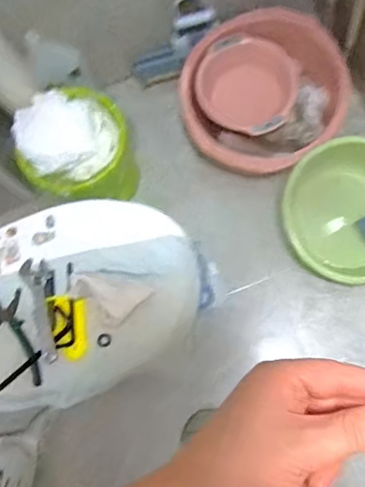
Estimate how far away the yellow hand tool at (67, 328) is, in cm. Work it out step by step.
Edge pixels: (65, 295), (76, 360)
Physical span across the view ≈ 11.9 cm
Span in the image = √((76 - 65)² + (360 - 295)²) = 66 px
Focal length ≈ 490 px
Distance from the camera = focal length × physical span / span in the image = 490 × 11.9 / 66 = 88.3 cm
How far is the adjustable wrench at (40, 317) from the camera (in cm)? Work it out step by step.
Edge pixels: (32, 259), (44, 361)
Physical span across the view ≈ 18.6 cm
Span in the image = √((44 - 32)² + (361 - 259)²) = 103 px
Distance from the camera = focal length × physical span / span in the image = 490 × 18.6 / 103 = 88.5 cm
